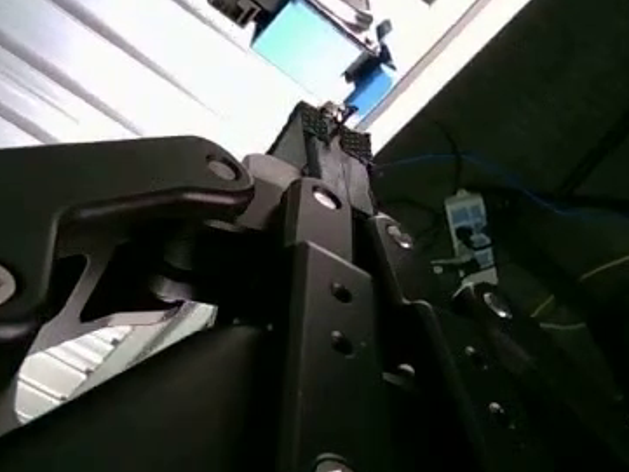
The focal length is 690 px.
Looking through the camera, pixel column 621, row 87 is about 1.235 m away.
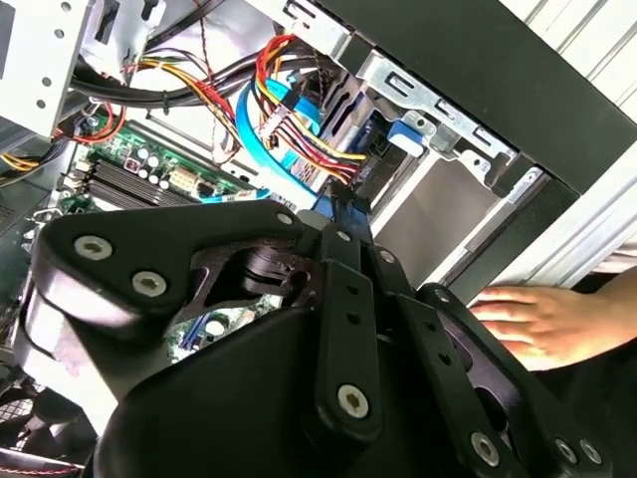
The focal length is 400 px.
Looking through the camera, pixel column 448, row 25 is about 0.142 m away.
